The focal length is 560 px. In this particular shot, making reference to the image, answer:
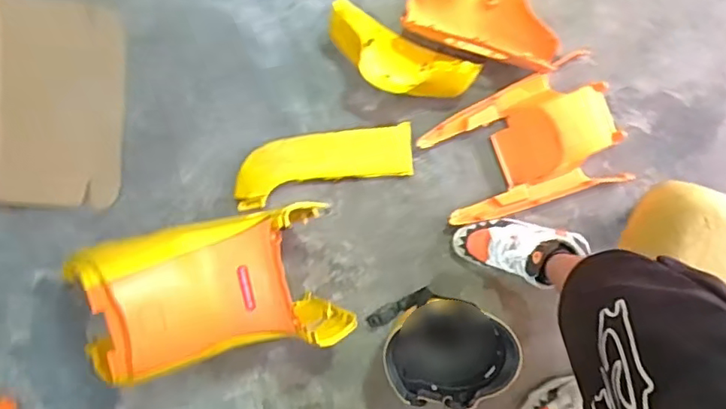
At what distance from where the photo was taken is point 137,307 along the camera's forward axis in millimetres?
971

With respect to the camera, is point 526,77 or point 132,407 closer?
point 526,77

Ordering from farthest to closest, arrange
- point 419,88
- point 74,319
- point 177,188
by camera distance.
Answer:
point 74,319, point 177,188, point 419,88

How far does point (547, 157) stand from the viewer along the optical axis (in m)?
1.11

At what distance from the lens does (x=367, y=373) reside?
124.4cm

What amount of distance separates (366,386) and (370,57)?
2.316 feet

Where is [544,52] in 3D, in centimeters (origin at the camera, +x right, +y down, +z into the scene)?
(34.5, -28.9, 106.9)

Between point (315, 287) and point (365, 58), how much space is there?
0.51 meters

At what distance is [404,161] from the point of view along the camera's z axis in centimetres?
115.6

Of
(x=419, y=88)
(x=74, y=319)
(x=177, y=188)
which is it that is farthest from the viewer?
(x=74, y=319)

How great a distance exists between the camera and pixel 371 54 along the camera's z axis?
104.5 cm

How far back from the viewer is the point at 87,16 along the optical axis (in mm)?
1251

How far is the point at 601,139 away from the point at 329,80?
56.1 centimetres

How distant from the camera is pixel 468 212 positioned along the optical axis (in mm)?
1161

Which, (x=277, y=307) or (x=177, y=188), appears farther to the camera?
(x=177, y=188)

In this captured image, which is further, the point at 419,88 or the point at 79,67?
the point at 79,67

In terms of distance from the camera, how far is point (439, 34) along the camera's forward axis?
1074 millimetres

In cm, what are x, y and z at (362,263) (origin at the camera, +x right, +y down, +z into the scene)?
(-0.1, 12.6, 120.5)

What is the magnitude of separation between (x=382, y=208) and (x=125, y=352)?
0.56 metres

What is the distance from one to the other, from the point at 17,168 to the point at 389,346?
87.5 cm

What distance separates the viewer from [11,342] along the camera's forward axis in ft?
4.31

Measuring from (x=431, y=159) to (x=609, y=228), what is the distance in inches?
15.39

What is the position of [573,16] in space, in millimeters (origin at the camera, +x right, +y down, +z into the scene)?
(415, -370, 1108)
